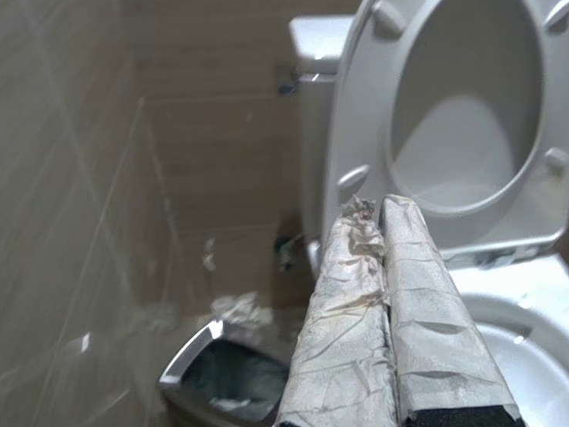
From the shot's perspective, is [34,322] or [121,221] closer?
[34,322]

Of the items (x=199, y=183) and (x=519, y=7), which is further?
(x=199, y=183)

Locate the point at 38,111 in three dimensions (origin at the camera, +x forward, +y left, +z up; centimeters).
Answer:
(51.2, 23.7, 9.8)

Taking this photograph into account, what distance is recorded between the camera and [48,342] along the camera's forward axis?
484 mm

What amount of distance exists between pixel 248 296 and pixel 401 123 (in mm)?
729

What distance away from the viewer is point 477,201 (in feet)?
2.39

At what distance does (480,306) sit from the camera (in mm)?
739

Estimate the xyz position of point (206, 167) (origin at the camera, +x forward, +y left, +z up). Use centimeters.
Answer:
(103.2, 15.4, 9.1)

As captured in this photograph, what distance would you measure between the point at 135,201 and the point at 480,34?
0.58m

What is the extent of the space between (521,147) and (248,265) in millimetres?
697

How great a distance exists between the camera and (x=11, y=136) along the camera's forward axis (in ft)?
1.49

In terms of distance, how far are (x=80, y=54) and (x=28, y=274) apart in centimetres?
31.1

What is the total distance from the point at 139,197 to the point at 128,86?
7.16 inches

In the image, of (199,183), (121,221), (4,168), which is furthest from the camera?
(199,183)

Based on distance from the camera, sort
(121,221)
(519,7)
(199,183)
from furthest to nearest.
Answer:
(199,183) > (121,221) > (519,7)

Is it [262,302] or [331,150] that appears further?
[262,302]

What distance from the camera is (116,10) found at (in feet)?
2.68

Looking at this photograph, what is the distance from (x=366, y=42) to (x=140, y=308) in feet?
1.72

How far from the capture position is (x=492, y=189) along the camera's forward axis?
728mm

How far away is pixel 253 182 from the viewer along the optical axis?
1.06m

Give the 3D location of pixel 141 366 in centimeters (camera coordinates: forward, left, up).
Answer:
(78.5, 22.0, -23.9)

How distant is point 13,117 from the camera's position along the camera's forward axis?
46.2 cm

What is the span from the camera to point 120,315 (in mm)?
711
